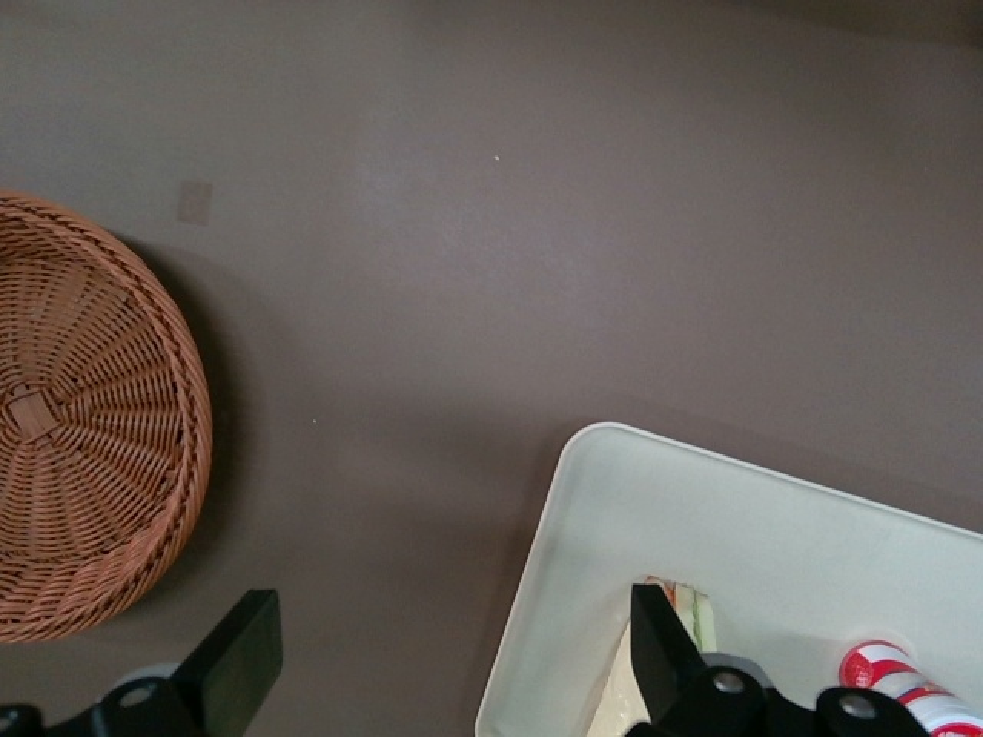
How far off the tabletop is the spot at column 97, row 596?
It's 52 mm up.
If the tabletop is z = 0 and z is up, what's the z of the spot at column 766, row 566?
Its height is 0 mm.
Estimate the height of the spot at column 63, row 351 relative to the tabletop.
Its height is 16 mm.
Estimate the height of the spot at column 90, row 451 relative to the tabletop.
It's 15 mm up.
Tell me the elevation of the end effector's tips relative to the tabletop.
I'd estimate 254 mm.
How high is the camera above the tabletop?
It's 413 mm up.
